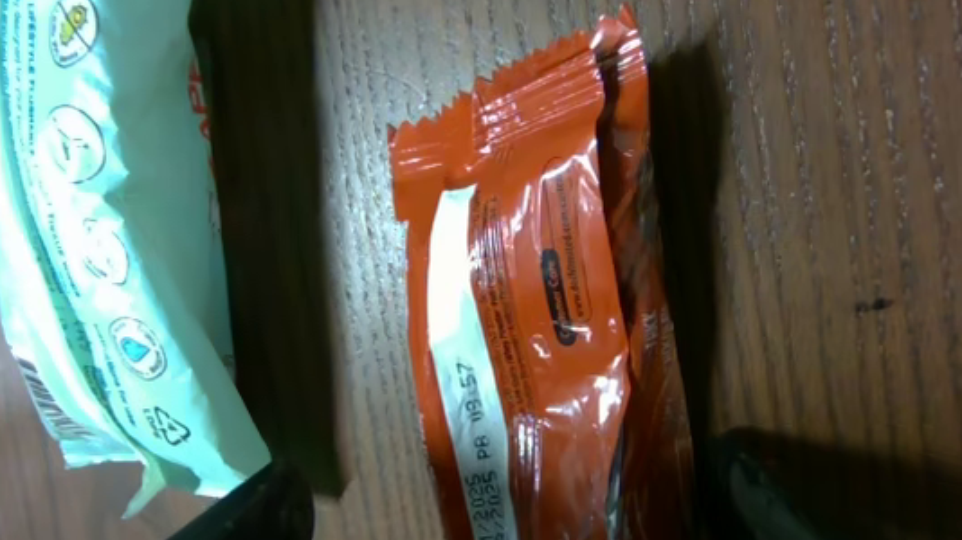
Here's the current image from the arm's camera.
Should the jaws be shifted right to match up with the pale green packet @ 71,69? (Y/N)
N
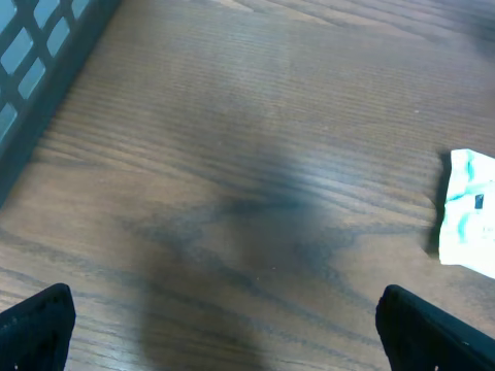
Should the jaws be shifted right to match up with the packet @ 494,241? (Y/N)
Y
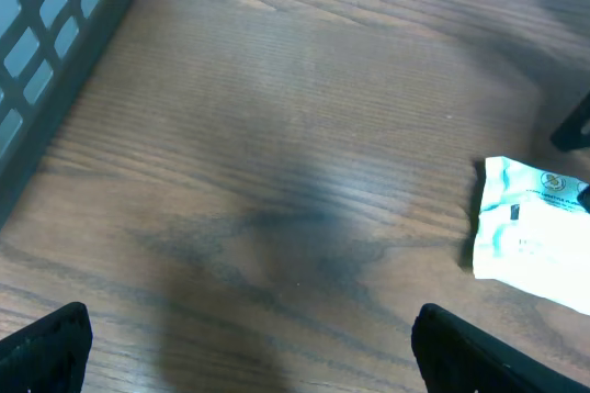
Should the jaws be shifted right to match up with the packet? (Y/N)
Y
